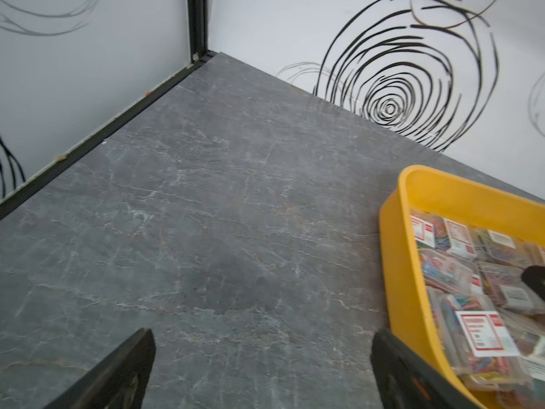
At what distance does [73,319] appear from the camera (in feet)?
0.626

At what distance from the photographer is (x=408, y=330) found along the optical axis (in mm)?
216

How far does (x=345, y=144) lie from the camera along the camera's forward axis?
16.44 inches

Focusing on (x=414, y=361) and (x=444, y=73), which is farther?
(x=444, y=73)

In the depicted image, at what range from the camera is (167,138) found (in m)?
0.325

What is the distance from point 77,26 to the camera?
0.928ft

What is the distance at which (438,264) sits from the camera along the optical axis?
9.18 inches

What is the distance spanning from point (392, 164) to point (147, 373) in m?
0.442

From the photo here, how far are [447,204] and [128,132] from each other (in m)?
0.460

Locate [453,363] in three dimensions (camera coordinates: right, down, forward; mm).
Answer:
(158, 131, 206)

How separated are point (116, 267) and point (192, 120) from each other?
9.10 inches

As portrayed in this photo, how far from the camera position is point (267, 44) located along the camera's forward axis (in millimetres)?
490

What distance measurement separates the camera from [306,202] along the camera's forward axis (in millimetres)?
323

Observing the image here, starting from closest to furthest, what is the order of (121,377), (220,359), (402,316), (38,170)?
(121,377) → (220,359) → (402,316) → (38,170)

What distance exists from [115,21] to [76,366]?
0.408 m

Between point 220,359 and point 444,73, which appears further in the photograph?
point 444,73

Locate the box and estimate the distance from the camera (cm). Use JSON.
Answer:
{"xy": [395, 248], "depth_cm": 26.1}

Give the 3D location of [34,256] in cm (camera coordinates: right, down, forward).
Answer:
(-22.8, 4.6, 20.8)
